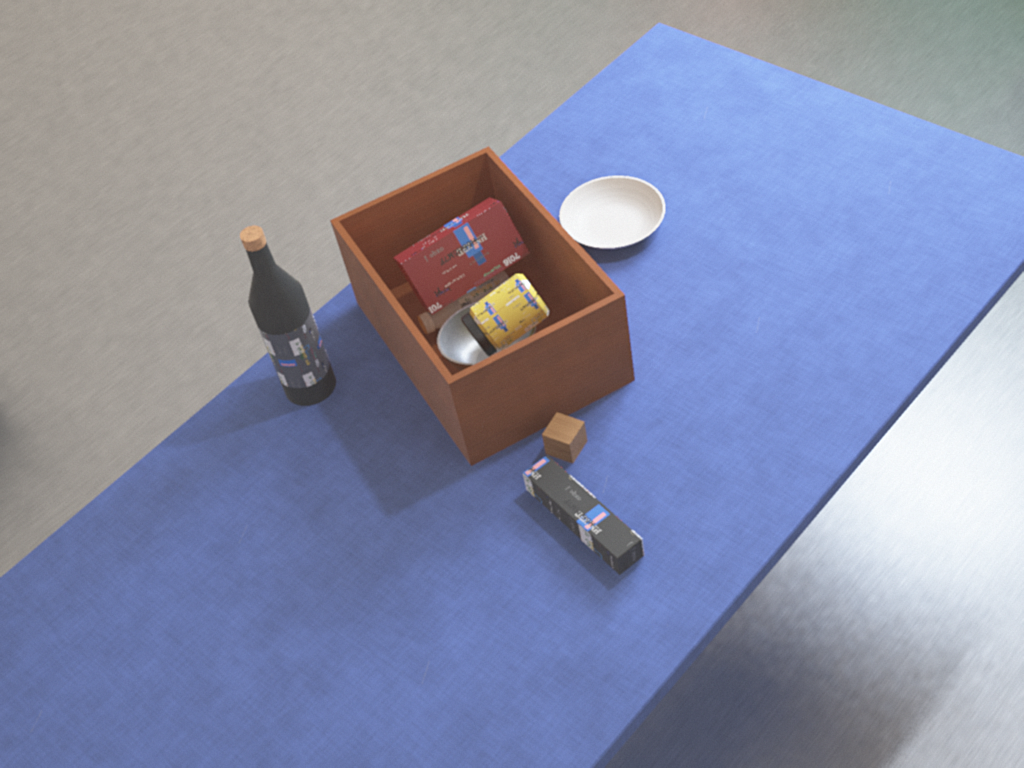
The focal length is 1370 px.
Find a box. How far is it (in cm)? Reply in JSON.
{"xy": [584, 514], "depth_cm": 171.8}
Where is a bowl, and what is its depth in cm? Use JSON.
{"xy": [612, 212], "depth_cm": 212.6}
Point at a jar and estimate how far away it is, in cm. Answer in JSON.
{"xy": [505, 315], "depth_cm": 180.8}
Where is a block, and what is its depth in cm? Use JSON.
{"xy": [564, 437], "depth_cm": 179.9}
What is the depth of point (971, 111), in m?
3.107
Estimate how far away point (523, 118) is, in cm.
332.6
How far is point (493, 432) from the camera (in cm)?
182.1
